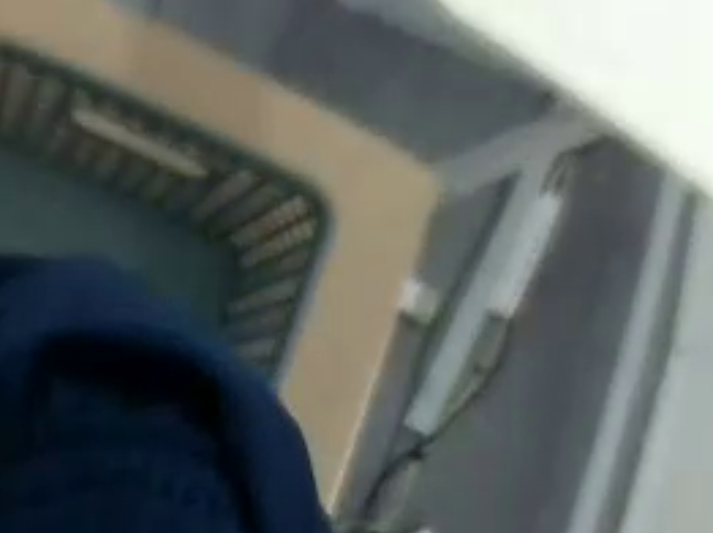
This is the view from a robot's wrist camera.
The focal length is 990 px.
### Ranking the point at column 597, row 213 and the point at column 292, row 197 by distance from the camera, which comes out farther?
The point at column 597, row 213, I'd say.

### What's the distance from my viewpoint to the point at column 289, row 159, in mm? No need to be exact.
The point at column 289, row 159 sits about 690 mm away.

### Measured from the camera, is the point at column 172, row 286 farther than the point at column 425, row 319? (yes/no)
No.

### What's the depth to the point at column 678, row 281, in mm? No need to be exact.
Around 2004 mm.

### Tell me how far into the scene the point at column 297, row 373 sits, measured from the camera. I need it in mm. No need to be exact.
The camera is 661 mm from the point at column 297, row 373.

